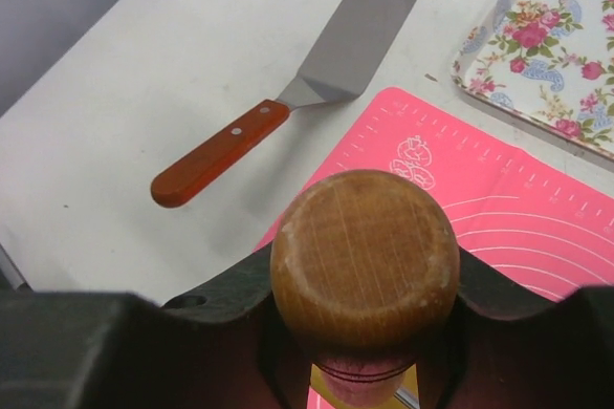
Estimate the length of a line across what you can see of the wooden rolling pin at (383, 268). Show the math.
Real size ≈ 3.3 cm
Edges: (292, 331), (450, 224)
Size in pixels = √((450 − 292)² + (331 − 224)²) = 191 px
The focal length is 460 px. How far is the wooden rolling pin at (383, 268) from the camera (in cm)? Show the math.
Depth = focal length × real size ÷ size in pixels = 460 × 3.3 ÷ 191 = 7.9 cm
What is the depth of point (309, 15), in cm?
44.1
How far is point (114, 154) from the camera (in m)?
0.43
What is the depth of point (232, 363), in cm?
5.8
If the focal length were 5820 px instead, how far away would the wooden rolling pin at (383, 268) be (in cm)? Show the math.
Depth = focal length × real size ÷ size in pixels = 5820 × 3.3 ÷ 191 = 100.6 cm
